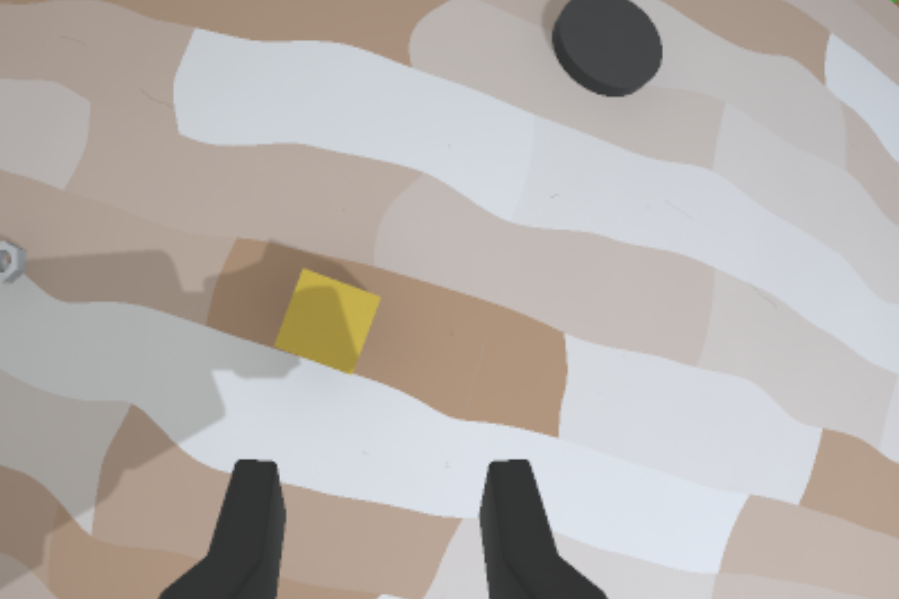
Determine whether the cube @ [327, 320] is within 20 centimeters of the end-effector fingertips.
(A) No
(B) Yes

B

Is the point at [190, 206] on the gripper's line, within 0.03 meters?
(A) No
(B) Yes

A

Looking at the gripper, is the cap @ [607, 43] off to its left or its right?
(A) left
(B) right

B

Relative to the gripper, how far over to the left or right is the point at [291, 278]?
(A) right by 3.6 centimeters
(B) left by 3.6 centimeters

B

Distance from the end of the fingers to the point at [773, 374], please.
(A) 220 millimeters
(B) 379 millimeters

A

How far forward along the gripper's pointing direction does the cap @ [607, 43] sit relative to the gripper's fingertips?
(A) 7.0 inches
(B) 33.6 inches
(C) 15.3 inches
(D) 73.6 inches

A

